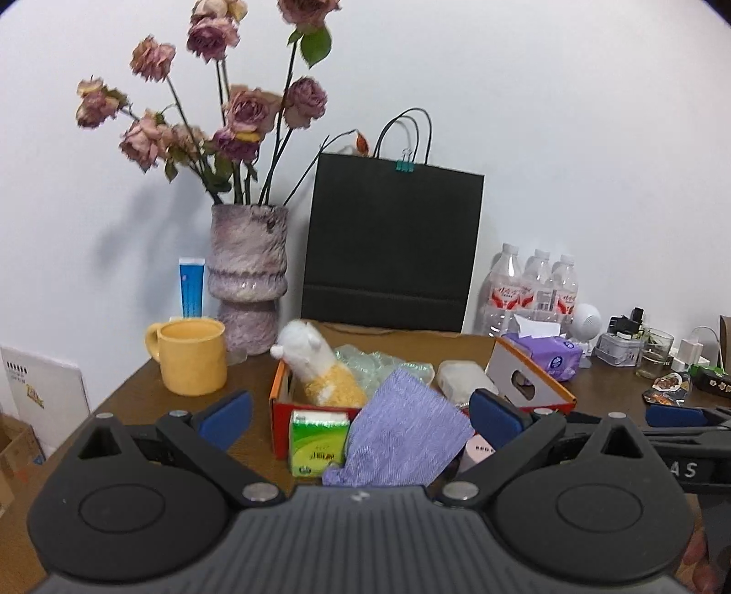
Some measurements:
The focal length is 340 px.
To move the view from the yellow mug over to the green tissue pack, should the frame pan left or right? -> right
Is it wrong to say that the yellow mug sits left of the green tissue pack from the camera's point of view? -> no
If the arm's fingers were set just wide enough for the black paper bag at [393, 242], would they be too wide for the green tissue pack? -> yes
